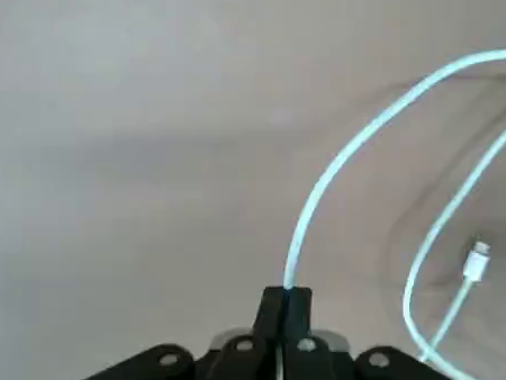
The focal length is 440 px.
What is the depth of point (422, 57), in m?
0.238
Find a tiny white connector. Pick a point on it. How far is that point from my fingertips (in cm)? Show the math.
Where the fingertips would meet: at (289, 310), depth ≈ 15.6 cm
Tiny white connector: at (476, 263), depth ≈ 25.5 cm
Forward = object depth - fingertip depth = 25.5 - 15.6 = 9.9 cm
Right of the fingertips ≈ 10.5 cm
Down from the fingertips ≈ 0.5 cm
Straight-line distance = √(forward² + right² + down²) = √(9.9² + 10.5² + 0.5²) = 14.4 cm
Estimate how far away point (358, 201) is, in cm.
26.4
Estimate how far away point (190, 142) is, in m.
0.277
